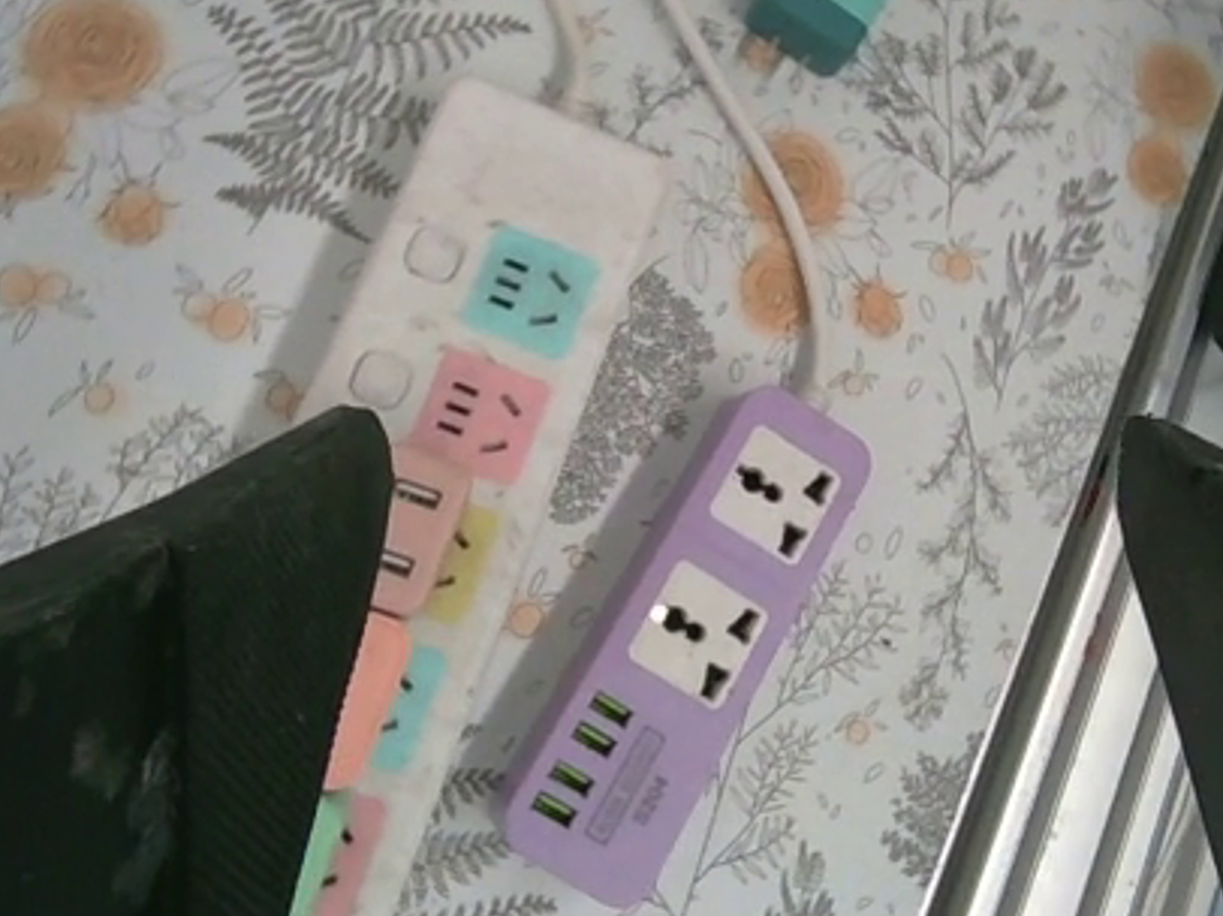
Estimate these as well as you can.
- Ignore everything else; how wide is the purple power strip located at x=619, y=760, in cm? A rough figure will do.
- Something like 5cm.
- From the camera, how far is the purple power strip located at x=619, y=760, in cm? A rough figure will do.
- Maybe 34cm.
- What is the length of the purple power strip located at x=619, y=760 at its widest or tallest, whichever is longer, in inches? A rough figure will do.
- Roughly 6in at its longest.
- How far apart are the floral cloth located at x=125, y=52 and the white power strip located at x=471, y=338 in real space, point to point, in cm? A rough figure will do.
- 15cm or so.
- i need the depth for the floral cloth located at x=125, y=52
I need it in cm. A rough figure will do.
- Roughly 38cm.
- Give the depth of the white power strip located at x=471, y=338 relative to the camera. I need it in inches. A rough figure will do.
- 14in from the camera.
